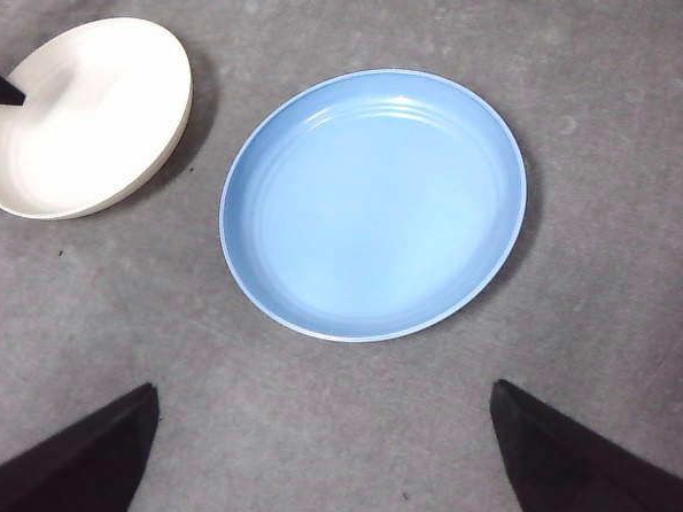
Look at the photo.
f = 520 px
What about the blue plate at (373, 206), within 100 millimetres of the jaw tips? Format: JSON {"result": false}
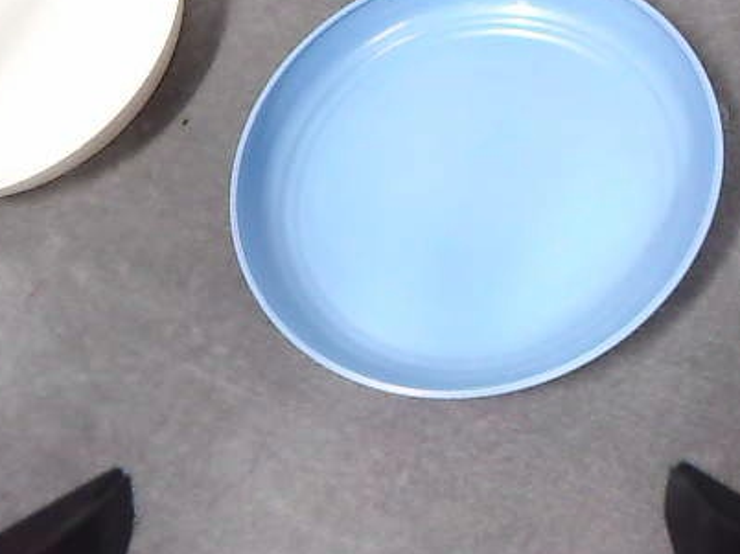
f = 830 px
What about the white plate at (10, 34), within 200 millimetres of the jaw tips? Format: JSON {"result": false}
